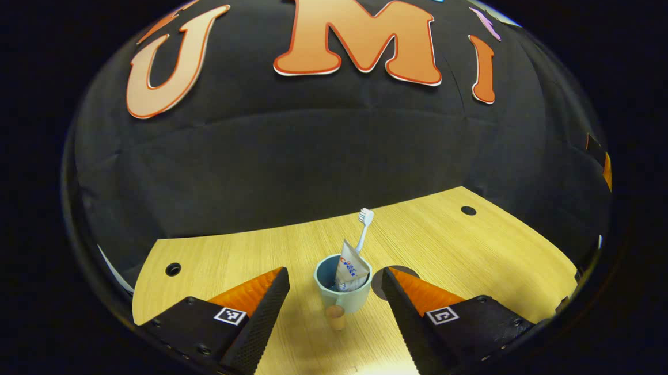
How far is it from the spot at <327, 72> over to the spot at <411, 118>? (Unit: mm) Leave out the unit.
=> 243
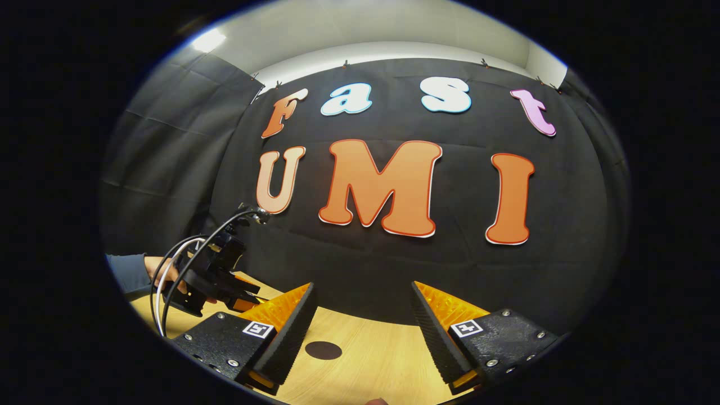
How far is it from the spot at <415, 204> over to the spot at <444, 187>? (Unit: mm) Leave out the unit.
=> 92
